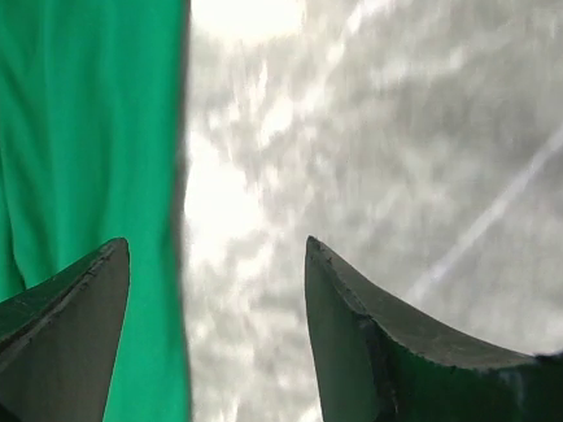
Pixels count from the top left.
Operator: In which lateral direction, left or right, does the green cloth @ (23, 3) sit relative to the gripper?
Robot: left
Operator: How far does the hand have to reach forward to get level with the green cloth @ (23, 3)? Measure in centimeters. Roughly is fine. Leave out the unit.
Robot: 17
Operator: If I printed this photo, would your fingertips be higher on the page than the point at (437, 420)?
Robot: yes
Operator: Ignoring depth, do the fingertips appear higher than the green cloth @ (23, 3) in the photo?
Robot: no
